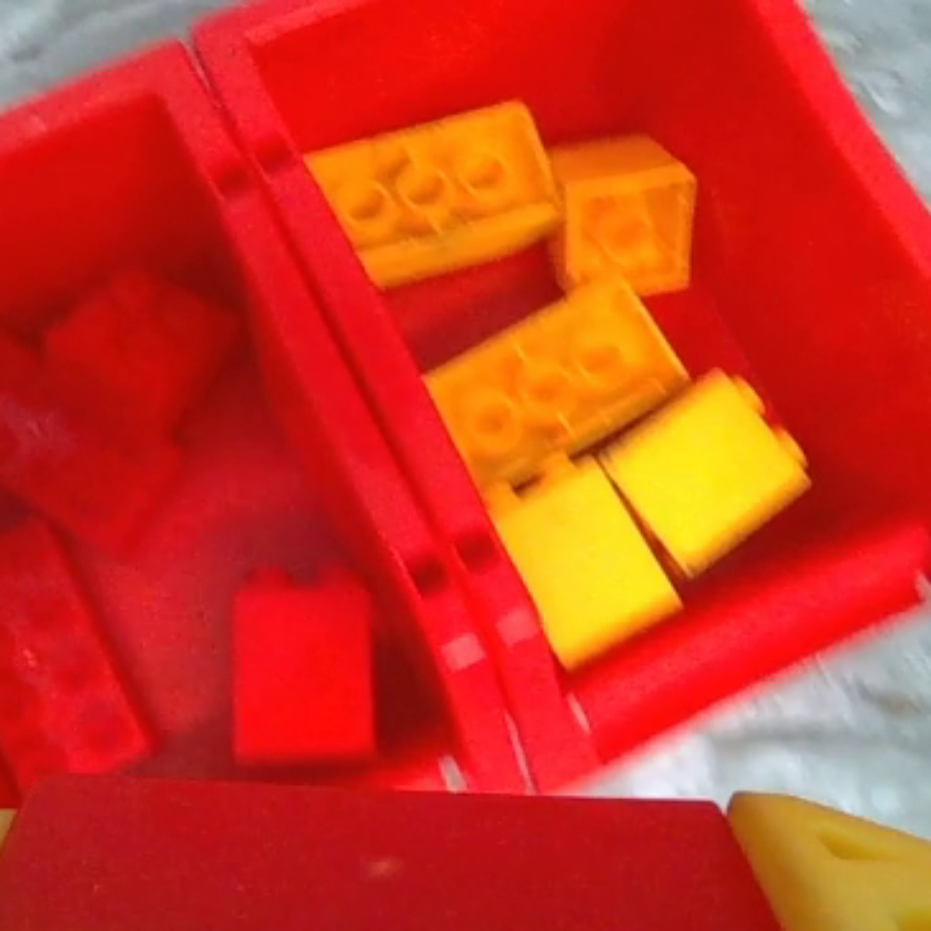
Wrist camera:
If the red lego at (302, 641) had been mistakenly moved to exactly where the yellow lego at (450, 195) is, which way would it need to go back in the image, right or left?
Left.
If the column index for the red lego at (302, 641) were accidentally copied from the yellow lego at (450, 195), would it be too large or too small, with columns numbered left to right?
Too large.
